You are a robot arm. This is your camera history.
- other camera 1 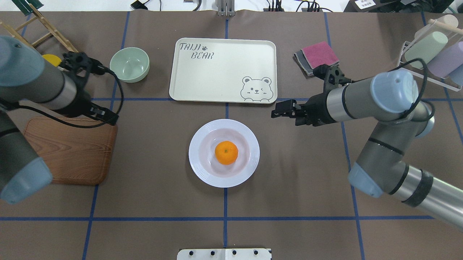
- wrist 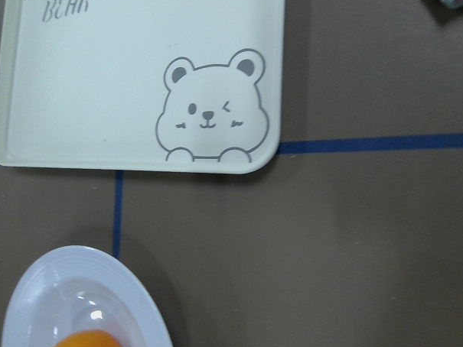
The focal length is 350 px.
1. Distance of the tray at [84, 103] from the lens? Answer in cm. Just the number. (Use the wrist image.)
39.1
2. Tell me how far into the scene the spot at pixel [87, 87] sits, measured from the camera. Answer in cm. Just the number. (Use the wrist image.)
39.3
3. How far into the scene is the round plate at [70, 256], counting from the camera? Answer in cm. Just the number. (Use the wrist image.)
33.7
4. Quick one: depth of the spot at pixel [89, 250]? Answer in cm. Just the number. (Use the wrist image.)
32.5
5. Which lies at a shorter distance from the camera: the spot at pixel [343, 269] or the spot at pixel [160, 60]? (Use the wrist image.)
spot at pixel [343, 269]
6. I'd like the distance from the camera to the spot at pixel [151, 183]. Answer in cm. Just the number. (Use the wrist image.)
34.4
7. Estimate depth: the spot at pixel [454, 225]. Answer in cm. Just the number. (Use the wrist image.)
23.4
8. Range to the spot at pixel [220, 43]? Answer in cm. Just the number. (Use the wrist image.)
32.3
